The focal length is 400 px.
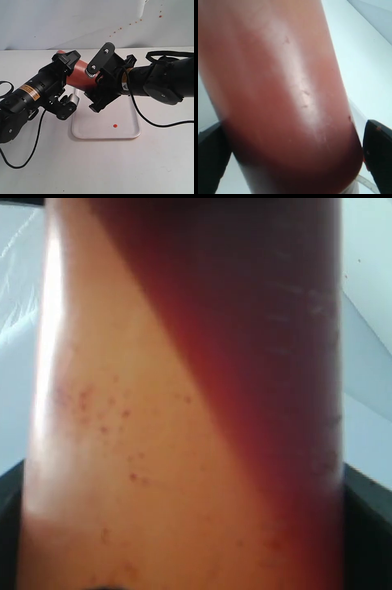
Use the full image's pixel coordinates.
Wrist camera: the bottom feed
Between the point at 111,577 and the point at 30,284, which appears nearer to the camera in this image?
the point at 111,577

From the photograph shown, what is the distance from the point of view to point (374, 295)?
39.5 cm

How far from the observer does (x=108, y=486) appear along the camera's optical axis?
69 mm

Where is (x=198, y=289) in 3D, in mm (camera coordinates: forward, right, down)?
(69, 0, -18)

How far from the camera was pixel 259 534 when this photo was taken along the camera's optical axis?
71 millimetres

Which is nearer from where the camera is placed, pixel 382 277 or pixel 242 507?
pixel 242 507

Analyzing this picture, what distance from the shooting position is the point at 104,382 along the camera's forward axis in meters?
0.07

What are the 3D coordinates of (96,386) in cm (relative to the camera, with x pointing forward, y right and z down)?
(7.0, -1.7, -0.1)

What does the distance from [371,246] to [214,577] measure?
359 mm

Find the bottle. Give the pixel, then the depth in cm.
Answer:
(180, 395), 6.9 cm

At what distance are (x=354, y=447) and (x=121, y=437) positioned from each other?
0.38 meters

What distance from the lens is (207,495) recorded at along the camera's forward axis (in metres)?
0.07

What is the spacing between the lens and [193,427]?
0.226ft

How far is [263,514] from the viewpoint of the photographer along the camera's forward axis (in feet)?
0.23

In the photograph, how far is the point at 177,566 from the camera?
0.227 ft

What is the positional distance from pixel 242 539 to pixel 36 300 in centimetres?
48.7

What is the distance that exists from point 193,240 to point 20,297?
1.593 ft

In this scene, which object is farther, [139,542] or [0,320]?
[0,320]
